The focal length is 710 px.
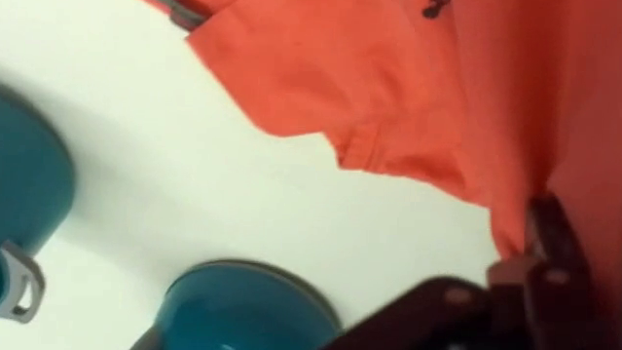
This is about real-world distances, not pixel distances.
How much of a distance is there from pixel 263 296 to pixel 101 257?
0.123 m

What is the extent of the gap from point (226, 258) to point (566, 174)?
35.2 centimetres

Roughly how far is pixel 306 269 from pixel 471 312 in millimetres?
355

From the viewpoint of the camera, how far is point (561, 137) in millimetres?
152

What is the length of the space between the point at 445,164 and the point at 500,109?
8.17 inches

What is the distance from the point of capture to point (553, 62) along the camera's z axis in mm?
153

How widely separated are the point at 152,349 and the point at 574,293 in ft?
1.247

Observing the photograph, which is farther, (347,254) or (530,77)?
(347,254)

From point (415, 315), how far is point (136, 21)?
12.03 inches

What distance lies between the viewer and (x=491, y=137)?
0.521ft

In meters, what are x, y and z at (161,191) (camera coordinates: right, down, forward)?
(-0.089, 0.010, 0.456)

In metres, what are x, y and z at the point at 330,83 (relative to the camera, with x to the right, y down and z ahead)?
(0.010, -0.045, 0.352)

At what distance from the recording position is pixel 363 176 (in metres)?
0.405

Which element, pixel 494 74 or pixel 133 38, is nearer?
pixel 494 74

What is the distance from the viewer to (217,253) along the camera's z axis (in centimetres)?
47.9

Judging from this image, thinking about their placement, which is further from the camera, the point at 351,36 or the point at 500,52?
the point at 351,36

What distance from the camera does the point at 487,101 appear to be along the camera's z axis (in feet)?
0.518

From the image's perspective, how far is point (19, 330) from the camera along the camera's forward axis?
597mm

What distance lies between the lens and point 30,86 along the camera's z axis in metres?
0.431

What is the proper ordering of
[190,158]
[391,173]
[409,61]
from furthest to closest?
[190,158]
[391,173]
[409,61]

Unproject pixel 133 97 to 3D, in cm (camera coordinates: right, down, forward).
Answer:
(-9.6, -4.3, 41.5)

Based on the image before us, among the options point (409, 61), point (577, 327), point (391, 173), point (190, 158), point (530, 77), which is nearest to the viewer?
point (577, 327)

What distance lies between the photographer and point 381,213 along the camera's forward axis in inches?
16.50
